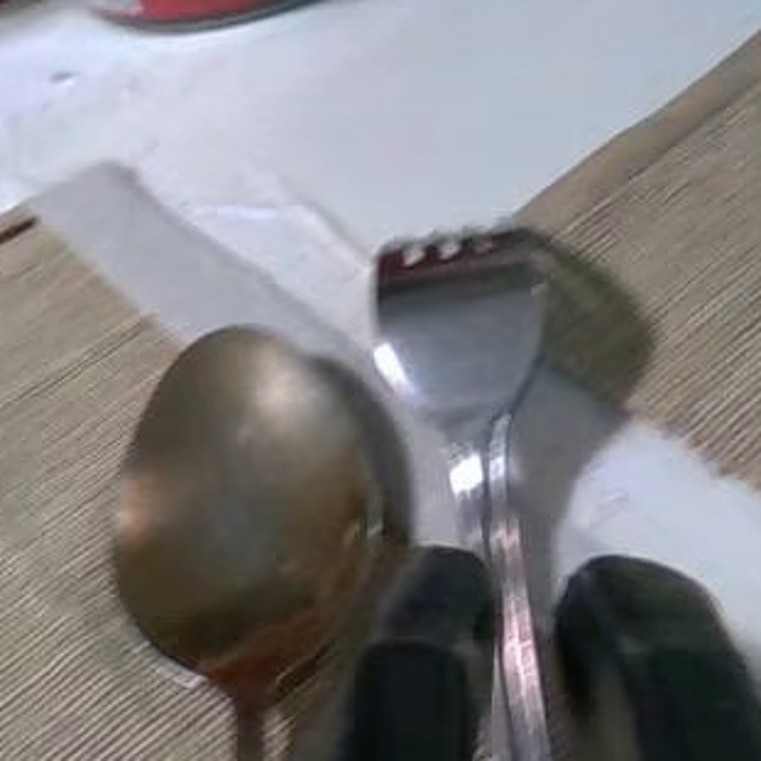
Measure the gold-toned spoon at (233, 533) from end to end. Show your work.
Actual size: about 5.3 cm
Endpoints: (164, 651), (328, 373)
Apparent size = sqrt((328 - 164)^2 + (651 - 373)^2) = 323 px
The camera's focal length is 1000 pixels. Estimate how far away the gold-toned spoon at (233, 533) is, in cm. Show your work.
Distance = focal length * actual size / apparent size = 1000 * 5.3 / 323 = 16.4 cm
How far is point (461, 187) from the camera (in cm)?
19.8
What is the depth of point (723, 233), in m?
0.17
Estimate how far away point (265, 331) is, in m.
0.18
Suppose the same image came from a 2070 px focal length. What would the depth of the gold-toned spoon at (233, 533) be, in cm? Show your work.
Distance = focal length * actual size / apparent size = 2070 * 5.3 / 323 = 34.0 cm
